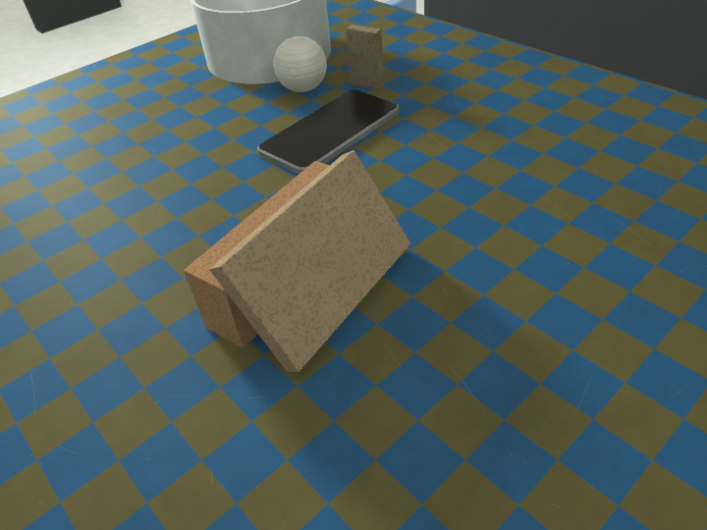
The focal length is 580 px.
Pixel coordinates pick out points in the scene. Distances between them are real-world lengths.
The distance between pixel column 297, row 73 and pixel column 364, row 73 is 3 inches.
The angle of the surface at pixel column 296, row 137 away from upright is 90 deg.
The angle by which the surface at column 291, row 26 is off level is 90 deg.
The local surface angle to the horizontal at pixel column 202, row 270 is 0 deg.
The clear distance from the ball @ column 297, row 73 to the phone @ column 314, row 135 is 1 inch.
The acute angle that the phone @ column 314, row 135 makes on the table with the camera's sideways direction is 48 deg.
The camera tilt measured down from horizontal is 43 deg.
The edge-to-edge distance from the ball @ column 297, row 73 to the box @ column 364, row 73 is 1 inch.
